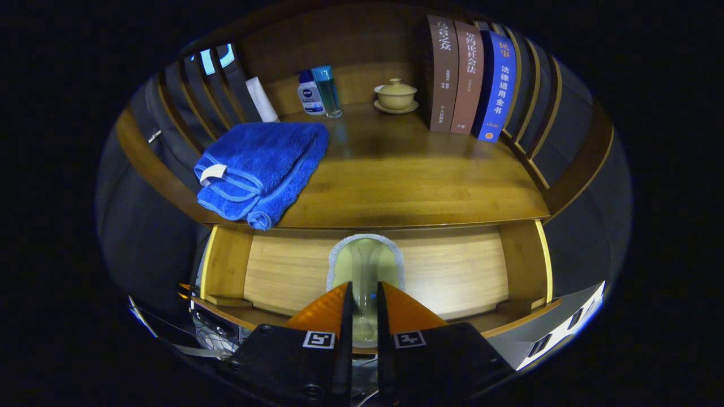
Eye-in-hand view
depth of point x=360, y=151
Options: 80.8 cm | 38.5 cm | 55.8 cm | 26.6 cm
26.6 cm

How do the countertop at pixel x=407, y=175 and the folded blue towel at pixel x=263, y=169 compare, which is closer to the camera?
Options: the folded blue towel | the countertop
the folded blue towel

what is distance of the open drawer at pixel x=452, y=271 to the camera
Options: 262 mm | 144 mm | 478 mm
262 mm

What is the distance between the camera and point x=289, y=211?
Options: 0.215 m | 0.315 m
0.215 m

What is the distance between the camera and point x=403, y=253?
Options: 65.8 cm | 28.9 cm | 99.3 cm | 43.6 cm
28.9 cm

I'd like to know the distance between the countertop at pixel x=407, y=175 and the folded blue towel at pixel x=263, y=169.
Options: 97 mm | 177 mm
177 mm

